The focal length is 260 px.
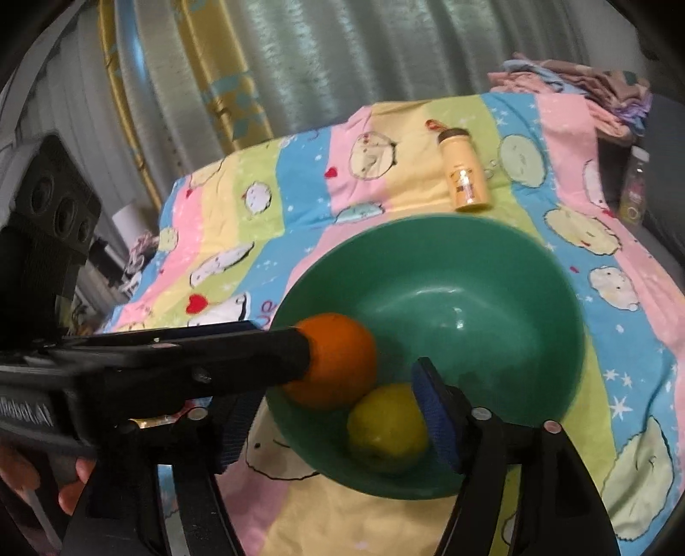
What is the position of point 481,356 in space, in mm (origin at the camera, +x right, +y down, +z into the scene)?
(116, 53, 190)

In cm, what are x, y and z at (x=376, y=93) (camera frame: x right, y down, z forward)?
(12.7, -68.9, 71.9)

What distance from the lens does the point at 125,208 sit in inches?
36.33

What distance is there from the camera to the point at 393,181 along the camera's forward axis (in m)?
0.46

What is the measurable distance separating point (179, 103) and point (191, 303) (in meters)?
1.01

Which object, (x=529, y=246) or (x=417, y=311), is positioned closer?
(x=529, y=246)

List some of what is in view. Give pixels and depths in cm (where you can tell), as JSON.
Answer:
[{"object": "round orange", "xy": [337, 363]}, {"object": "yellow lemon", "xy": [388, 428], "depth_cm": 12.7}]

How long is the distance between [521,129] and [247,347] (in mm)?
577

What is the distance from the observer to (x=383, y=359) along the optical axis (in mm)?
217

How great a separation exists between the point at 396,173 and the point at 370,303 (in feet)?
1.04

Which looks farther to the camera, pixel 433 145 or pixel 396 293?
pixel 433 145

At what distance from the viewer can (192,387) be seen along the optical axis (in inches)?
2.41

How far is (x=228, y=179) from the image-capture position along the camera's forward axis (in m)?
0.58

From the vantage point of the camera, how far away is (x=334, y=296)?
0.23 metres

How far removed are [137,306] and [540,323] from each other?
0.73 m

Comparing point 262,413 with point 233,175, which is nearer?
point 262,413

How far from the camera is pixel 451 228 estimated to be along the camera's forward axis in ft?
0.68

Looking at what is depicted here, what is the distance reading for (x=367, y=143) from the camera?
442mm
